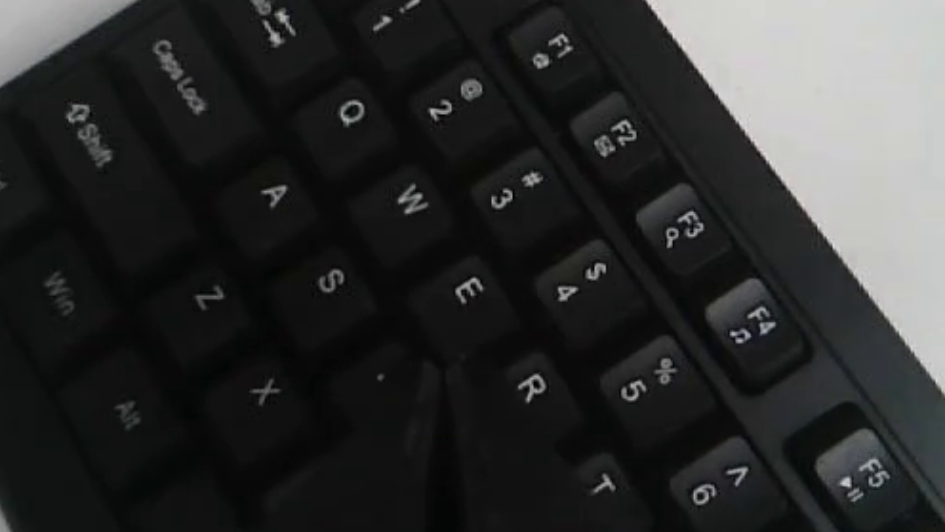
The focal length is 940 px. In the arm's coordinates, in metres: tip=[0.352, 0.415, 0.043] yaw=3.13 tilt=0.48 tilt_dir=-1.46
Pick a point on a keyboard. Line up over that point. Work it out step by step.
Keyboard: at (402, 128)
Spot straight below the gripper: (446, 444)
Offset right in the image ≈ -0.009 m
Offset up in the image ≈ 0.054 m
Image right, in the arm's axes = (cos(yaw), sin(yaw)) = (cos(3.13), sin(3.13)) = (-1.000, 0.012)
Image up, in the arm's axes = (-sin(yaw), cos(yaw)) = (-0.012, -1.000)
Move = offset right × image right + offset up × image up = -0.009 × (-1.000, 0.012) + 0.054 × (-0.012, -1.000) = (0.008, -0.054) m
Goal = tip + move = (0.352, 0.415) + (0.008, -0.054) = (0.360, 0.361) m
Length of the move = √(0.008² + (-0.054)²) = 0.055 m
Lined up before the move (within 0.02 m)? 0.055 ≥ 0.02, so no
